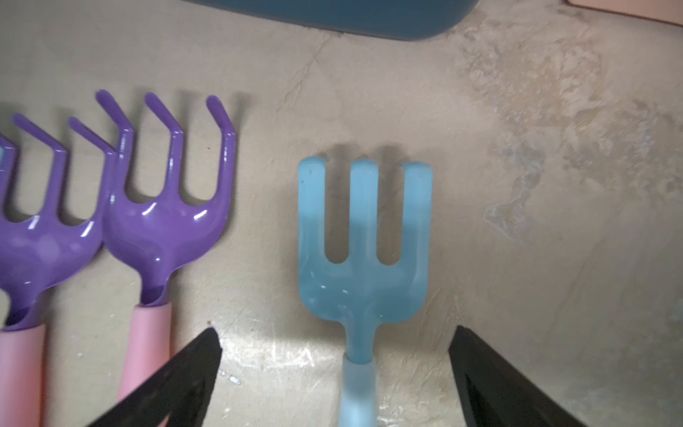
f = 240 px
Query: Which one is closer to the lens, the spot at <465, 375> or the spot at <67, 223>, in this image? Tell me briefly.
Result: the spot at <465, 375>
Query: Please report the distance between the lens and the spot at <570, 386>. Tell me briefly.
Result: Roughly 142 mm from the viewpoint.
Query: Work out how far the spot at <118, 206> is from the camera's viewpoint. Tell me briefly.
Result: About 144 mm from the camera.
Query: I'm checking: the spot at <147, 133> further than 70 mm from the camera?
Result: Yep
